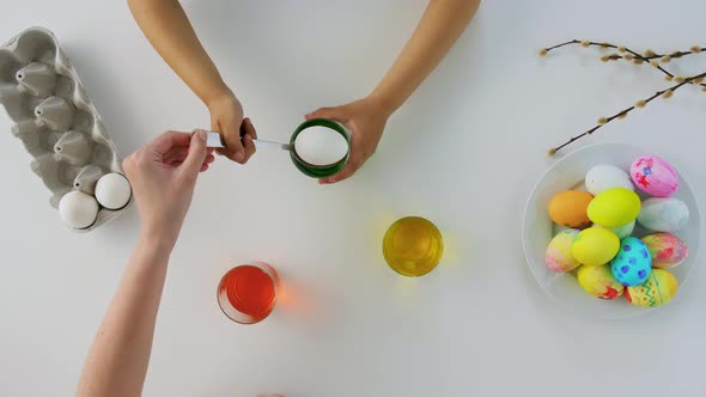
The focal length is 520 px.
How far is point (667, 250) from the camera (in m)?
0.712
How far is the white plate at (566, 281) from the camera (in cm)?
74.9
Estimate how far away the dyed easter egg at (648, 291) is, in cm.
70.8
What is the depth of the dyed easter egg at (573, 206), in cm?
72.9
